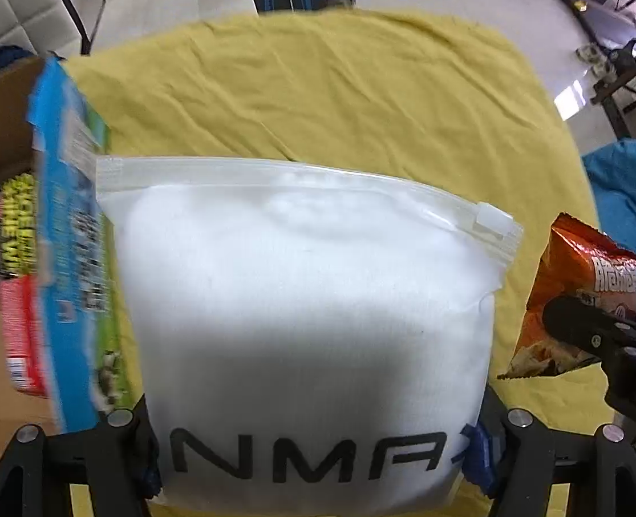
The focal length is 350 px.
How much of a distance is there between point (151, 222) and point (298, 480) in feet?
0.216

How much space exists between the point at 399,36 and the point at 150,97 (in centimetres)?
23.3

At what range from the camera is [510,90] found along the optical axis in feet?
0.916

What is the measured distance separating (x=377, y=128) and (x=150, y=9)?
74.2cm

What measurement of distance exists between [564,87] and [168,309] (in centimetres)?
193.5

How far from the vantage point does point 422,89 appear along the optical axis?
27.2 cm

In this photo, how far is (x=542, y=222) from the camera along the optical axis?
10.21 inches

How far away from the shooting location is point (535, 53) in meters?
1.277

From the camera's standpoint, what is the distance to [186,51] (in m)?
0.245

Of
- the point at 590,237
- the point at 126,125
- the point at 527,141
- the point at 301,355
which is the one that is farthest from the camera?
the point at 527,141

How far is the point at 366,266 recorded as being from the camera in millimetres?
70

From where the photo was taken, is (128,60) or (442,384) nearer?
(442,384)

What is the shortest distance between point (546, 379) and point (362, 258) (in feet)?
0.885

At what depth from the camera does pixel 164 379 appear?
0.063m

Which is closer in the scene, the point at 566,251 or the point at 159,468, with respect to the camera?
the point at 159,468

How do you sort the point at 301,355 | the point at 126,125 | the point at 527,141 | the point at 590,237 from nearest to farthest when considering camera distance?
the point at 301,355
the point at 590,237
the point at 126,125
the point at 527,141

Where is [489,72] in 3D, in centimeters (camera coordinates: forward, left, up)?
(28.2, -17.0, 18.3)

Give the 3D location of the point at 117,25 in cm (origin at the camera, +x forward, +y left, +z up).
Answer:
(58.7, 47.2, 54.3)

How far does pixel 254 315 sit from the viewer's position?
6.3 cm

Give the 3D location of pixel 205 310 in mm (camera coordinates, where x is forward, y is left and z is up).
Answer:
(63, 21, -10)

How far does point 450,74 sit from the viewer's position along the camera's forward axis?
10.91 inches

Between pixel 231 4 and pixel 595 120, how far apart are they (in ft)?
5.668

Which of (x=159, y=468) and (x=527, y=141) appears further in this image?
(x=527, y=141)
